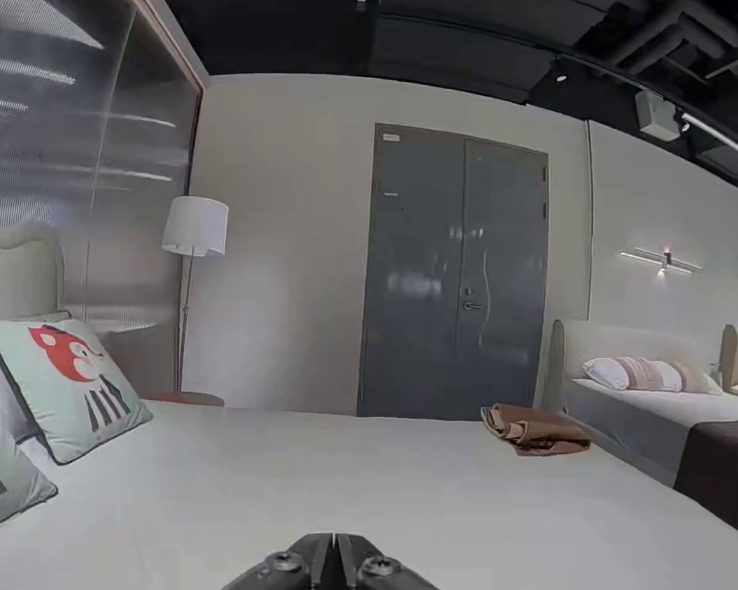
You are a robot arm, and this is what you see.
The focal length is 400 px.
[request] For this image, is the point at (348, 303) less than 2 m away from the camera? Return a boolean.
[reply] false
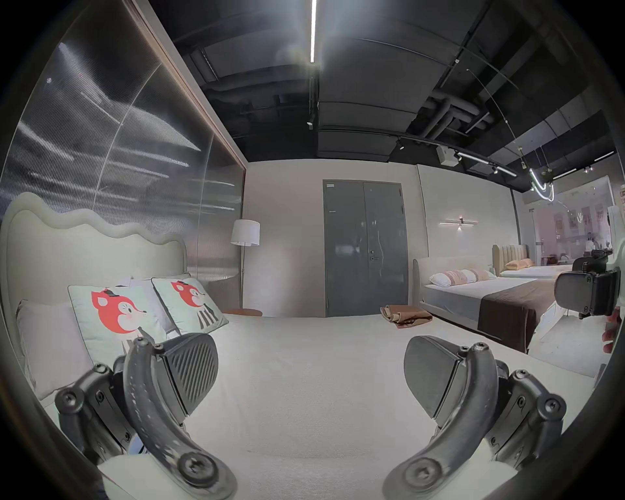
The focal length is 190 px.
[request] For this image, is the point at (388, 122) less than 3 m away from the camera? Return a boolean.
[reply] true
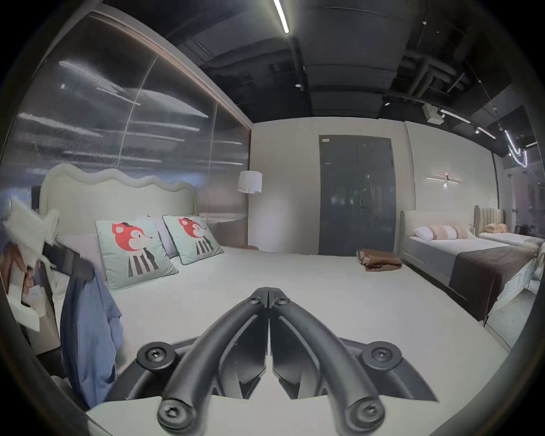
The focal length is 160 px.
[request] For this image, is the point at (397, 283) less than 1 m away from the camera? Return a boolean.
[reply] true
